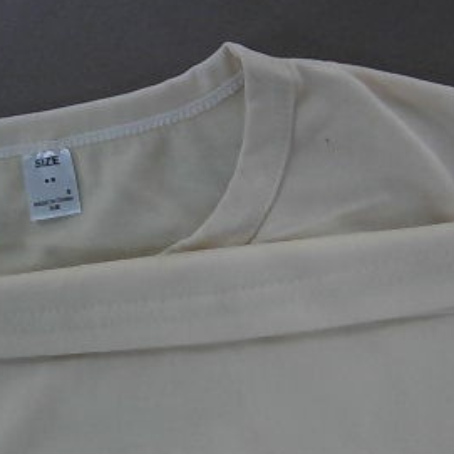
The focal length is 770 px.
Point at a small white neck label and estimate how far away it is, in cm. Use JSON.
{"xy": [52, 191], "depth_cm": 30.9}
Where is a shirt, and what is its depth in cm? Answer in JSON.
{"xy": [263, 350], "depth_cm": 30.8}
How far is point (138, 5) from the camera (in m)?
0.298
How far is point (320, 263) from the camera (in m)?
0.296
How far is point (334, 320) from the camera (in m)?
0.300
